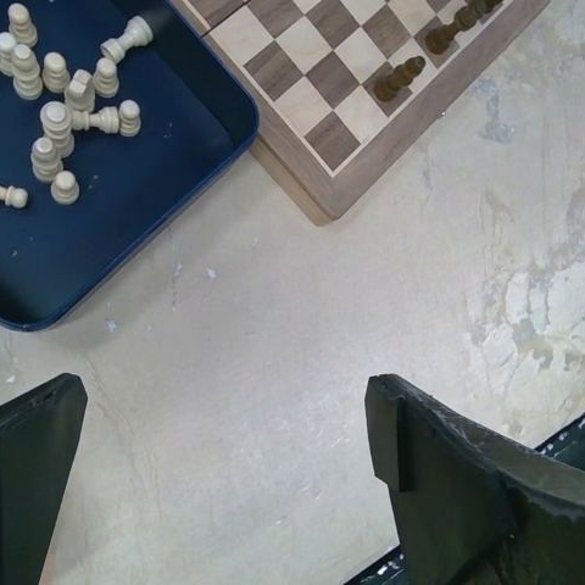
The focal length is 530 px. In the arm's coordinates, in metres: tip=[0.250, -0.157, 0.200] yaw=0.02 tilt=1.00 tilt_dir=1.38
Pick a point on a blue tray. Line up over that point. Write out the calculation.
Blue tray: at (40, 255)
Where the gripper would land: (151, 375)
Offset right in the picture ≈ -0.069 m
Offset up in the picture ≈ 0.070 m
Picture right, in the arm's axes = (cos(yaw), sin(yaw)) = (cos(0.02), sin(0.02)) = (1.000, 0.020)
Picture up, in the arm's axes = (-sin(yaw), cos(yaw)) = (-0.020, 1.000)
Move = offset right × picture right + offset up × picture up = -0.069 × (1.000, 0.020) + 0.070 × (-0.020, 1.000) = (-0.070, 0.069) m
Goal = tip + move = (0.250, -0.157) + (-0.070, 0.069) = (0.180, -0.088) m
Length of the move = √((-0.070)² + 0.069²) = 0.098 m
Lined up to begin with (within 0.02 m)? 0.098 ≥ 0.02, so no
